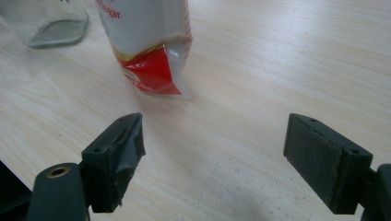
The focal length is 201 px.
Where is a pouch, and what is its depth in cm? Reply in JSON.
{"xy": [148, 41], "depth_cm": 12.9}
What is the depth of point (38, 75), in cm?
22.2
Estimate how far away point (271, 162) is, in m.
0.149
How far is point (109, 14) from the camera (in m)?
0.120
